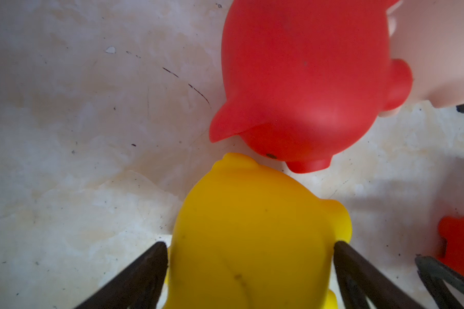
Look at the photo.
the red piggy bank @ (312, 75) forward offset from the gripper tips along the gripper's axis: 23 mm
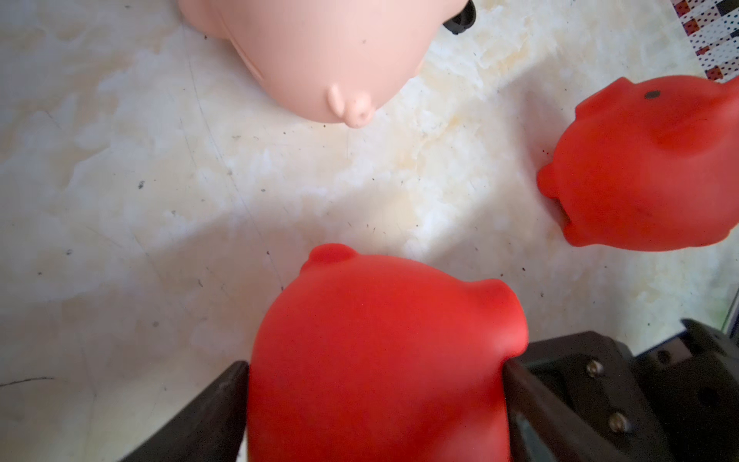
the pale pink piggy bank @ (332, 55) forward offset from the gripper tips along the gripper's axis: 54 mm
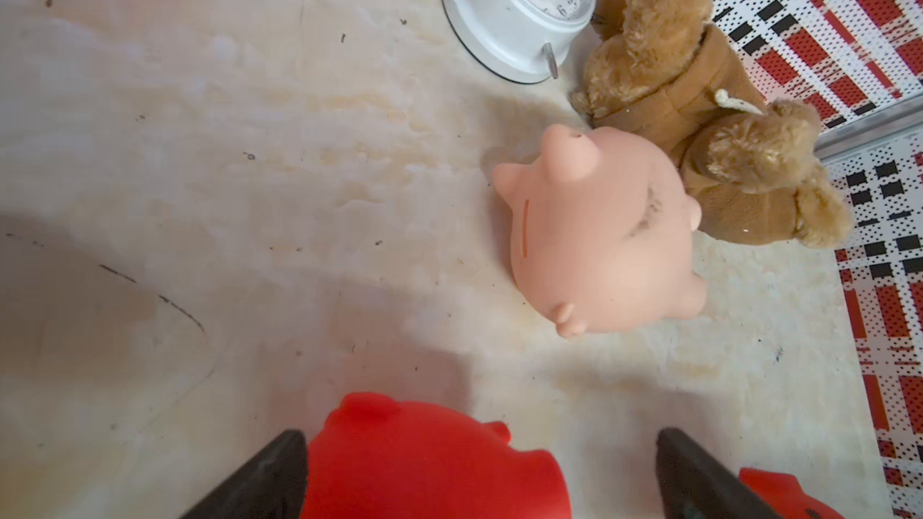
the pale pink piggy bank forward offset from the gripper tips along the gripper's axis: 106 mm
